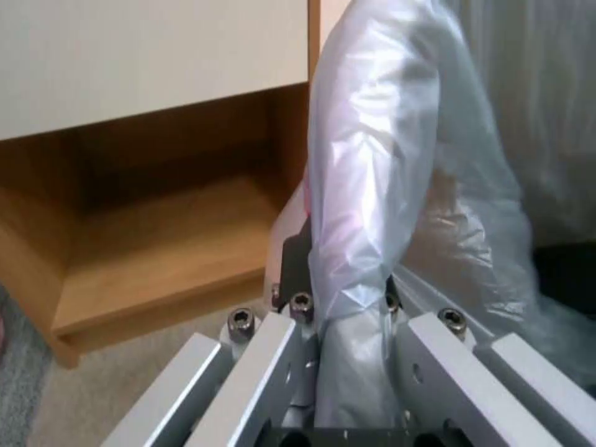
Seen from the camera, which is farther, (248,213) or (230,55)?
(248,213)

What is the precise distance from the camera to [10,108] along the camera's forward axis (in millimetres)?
263

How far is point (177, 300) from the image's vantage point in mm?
457

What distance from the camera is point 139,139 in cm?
62.5

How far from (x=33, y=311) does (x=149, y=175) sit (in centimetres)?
28.5

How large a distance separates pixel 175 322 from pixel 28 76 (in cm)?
32.2

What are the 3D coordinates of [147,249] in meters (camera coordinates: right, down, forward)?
(-0.251, 0.031, 0.502)

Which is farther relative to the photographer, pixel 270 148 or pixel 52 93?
pixel 270 148

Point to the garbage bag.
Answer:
(385,154)

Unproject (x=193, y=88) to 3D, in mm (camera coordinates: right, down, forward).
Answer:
(-106, -103, 303)

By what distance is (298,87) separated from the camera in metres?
0.388

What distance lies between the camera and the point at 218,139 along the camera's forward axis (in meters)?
0.671

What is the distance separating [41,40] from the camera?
24.4cm

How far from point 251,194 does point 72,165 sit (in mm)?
322

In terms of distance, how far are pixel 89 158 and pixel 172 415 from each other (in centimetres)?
67.9

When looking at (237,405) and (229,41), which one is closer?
(237,405)

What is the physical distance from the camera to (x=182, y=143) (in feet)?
2.144

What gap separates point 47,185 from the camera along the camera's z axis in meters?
0.455
